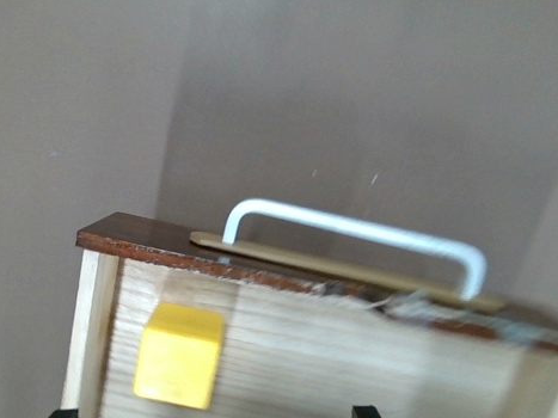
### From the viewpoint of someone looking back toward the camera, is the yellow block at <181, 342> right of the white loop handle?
yes

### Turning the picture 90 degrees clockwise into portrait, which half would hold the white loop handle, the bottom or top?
bottom

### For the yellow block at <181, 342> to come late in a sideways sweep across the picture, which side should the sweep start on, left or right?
right

